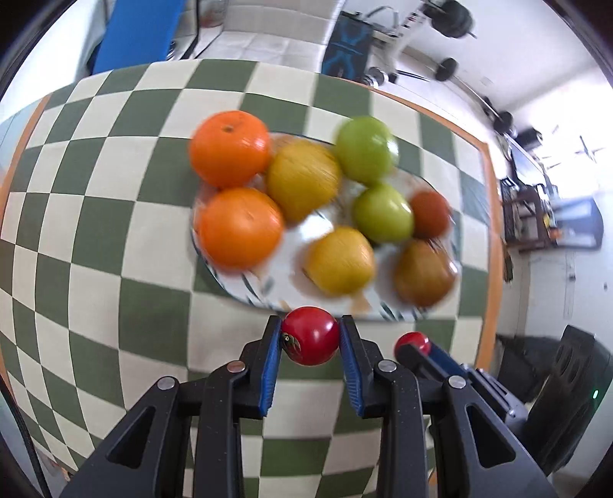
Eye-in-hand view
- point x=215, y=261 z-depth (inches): 6.3
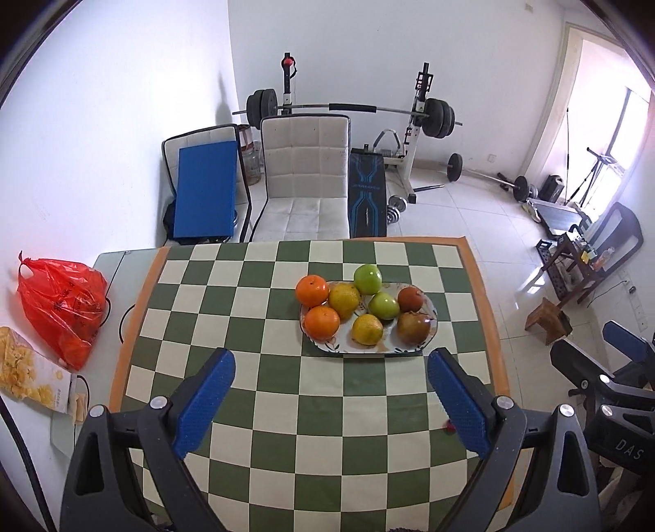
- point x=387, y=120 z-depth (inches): 72.2
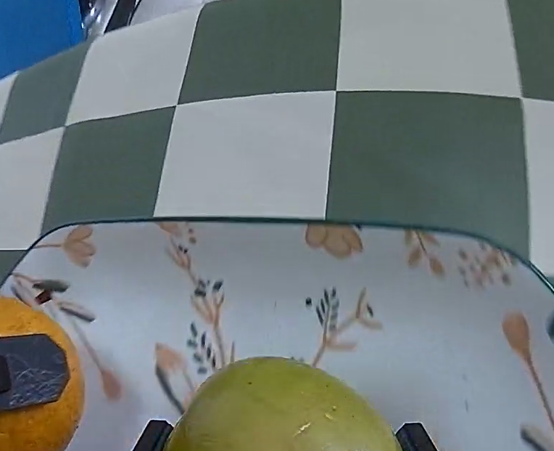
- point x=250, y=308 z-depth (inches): 6.1
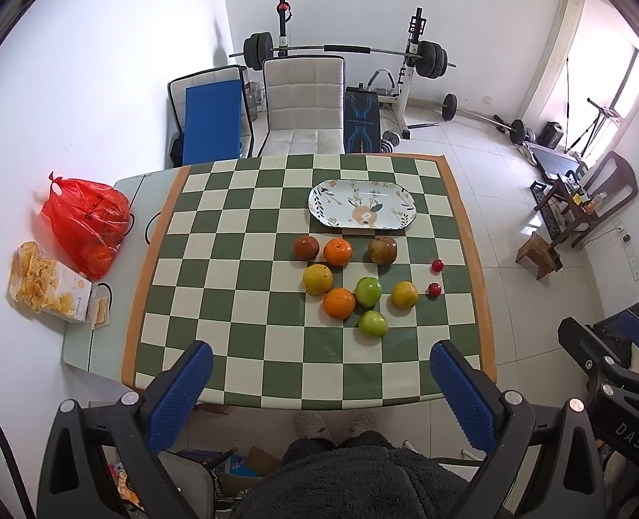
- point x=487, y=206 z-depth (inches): 63.4
